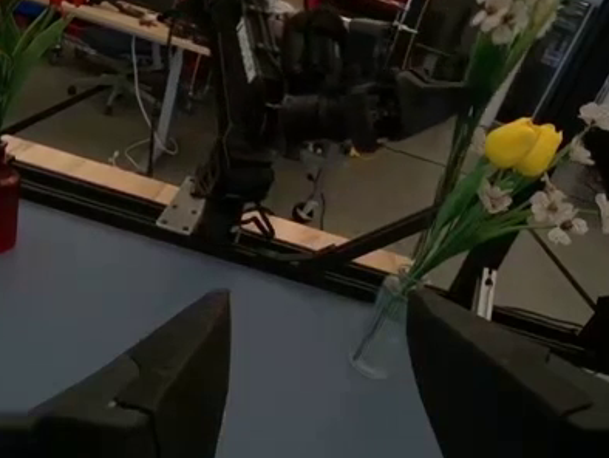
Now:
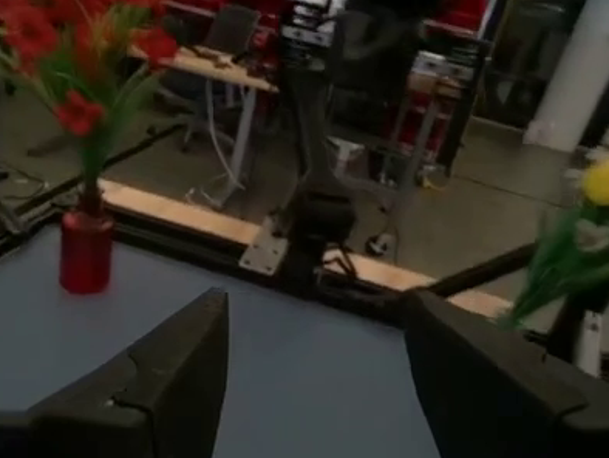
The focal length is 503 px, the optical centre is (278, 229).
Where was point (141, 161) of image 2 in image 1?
[62, 123]
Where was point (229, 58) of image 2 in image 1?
[155, 15]
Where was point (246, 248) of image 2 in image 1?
[164, 208]
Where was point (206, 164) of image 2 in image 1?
[131, 128]
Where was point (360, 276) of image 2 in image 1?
[277, 235]
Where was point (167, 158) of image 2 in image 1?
[90, 120]
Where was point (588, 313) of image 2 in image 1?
[485, 270]
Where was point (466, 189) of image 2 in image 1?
[390, 159]
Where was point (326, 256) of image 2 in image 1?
[244, 216]
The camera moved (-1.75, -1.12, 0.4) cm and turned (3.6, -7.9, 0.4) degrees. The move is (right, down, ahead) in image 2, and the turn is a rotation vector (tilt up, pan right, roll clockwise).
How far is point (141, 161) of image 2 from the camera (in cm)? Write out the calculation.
Match in image 1: (62, 123)
Lens distortion: small
With the camera's turn undone = (62, 123) rotated by (-3.6, 7.9, -0.4) degrees = (141, 161)
Disparity in x = 141 − 141 = 0 px, too small to triangulate
Depth ≈ 330.1 cm
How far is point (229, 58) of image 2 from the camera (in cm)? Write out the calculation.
Match in image 1: (155, 15)
Lens distortion: small
With the camera's turn undone = (155, 15) rotated by (-3.6, 7.9, -0.4) degrees = (227, 56)
Disparity in x = 227 − 229 = -2 px, too small to triangulate
Depth ≈ 309.1 cm
